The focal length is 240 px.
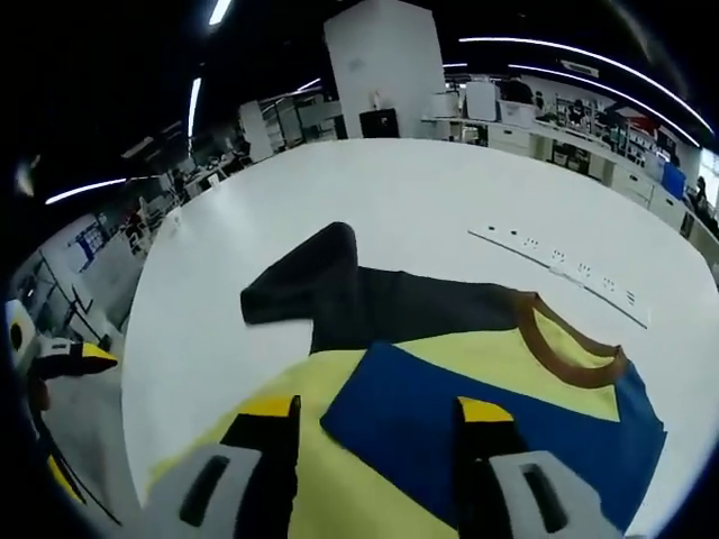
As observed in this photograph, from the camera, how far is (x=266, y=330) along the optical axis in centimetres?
23.6

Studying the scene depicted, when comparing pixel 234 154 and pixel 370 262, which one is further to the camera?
pixel 234 154

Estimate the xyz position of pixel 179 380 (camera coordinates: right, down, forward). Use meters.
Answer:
(-0.232, 0.110, 0.202)

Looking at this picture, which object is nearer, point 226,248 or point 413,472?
point 413,472

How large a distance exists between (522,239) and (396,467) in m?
0.301

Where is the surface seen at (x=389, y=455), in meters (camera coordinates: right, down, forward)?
(0.012, 0.108, 0.128)

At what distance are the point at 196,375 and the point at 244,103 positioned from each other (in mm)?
6277

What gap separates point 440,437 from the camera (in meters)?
0.130

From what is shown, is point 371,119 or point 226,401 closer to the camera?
point 226,401

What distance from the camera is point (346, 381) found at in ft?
0.569

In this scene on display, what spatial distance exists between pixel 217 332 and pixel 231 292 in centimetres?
7.3

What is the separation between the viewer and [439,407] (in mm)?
146

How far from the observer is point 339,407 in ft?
0.519

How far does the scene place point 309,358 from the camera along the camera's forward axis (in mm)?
196

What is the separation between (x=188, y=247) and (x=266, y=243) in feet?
1.070

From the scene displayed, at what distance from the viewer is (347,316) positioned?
220mm

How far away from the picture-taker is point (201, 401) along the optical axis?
0.180 meters
